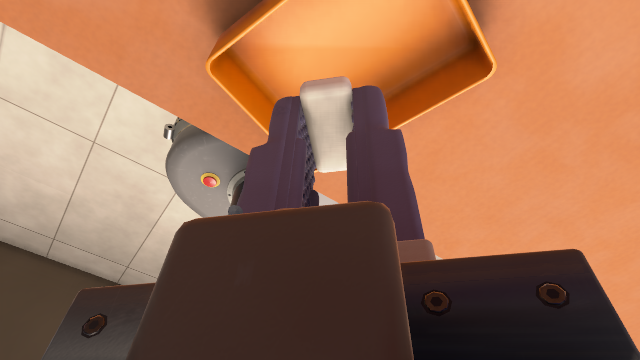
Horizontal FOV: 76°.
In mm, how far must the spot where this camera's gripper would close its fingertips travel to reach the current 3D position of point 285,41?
171

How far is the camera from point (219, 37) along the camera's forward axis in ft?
0.971

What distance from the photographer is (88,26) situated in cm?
30.5

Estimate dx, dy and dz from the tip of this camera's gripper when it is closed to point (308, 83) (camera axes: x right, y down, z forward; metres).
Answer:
(-0.009, -0.012, -0.015)

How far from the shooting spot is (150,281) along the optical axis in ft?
5.817

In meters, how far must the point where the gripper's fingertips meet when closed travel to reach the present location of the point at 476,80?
0.162

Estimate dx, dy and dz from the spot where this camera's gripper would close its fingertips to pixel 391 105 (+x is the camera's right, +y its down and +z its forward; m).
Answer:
(0.051, -0.037, 0.166)

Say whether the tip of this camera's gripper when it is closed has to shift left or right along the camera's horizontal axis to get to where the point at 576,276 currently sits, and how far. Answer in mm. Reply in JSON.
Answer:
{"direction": "right", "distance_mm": 36}

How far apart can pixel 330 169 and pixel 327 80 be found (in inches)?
1.41

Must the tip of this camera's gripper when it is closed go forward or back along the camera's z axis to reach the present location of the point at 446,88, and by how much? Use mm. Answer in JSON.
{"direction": "forward", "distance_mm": 135}

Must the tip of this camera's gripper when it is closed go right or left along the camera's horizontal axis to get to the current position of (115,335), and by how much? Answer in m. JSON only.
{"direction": "left", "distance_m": 0.041}

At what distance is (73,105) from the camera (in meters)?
1.198

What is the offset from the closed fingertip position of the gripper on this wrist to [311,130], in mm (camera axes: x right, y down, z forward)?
(-8, 4, -8)

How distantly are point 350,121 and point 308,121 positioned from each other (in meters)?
0.015

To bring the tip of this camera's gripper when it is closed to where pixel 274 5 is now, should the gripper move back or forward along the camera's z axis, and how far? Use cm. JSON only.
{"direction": "forward", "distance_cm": 9.1}

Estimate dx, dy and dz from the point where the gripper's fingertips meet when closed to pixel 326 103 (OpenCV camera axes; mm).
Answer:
(-3, -5, -16)

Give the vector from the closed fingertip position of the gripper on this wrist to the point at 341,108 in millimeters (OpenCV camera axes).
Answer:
(3, -3, -15)

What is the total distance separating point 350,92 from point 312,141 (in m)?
0.024

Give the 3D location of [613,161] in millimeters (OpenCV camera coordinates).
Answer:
(264, -17, 371)

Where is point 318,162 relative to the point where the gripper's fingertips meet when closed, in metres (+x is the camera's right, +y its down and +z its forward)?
(-0.005, 0.015, 0.002)
